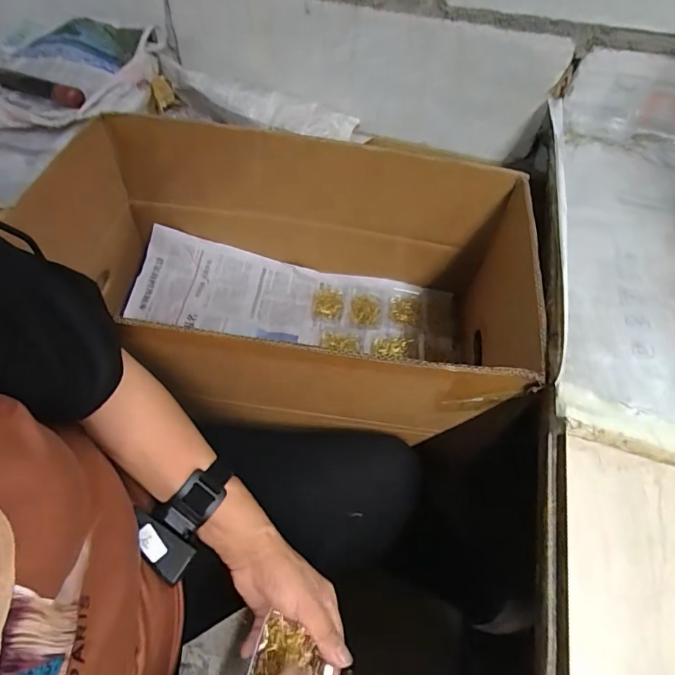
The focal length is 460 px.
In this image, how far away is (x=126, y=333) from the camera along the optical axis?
0.433m

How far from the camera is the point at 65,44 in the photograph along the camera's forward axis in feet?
2.138

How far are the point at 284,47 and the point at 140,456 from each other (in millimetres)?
591

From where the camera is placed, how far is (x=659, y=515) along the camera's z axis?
363 millimetres

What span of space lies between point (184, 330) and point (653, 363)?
43.5 cm

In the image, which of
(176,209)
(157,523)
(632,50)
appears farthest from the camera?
(176,209)

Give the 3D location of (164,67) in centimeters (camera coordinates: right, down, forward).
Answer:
(-27.5, -42.9, 68.7)

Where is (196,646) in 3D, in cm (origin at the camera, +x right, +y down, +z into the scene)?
(-26.8, 58.0, 88.6)

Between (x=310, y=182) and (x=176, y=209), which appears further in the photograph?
(x=176, y=209)

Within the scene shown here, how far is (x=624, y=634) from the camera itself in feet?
1.051

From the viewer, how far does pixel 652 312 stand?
468 millimetres

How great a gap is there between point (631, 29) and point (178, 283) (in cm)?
72.3

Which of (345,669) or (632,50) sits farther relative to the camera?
(632,50)

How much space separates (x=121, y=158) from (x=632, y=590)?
2.452 ft

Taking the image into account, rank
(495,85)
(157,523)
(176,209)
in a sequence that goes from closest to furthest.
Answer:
(157,523)
(495,85)
(176,209)

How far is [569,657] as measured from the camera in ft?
1.024

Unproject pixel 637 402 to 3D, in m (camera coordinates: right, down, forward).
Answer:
(0.260, 0.055, 0.415)

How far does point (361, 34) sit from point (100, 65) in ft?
1.249

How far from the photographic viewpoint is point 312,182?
0.657 metres

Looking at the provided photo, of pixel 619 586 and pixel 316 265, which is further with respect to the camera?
pixel 316 265

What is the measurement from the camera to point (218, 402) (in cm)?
55.4

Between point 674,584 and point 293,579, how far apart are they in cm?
27.7

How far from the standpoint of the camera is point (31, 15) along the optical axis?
29.69 inches
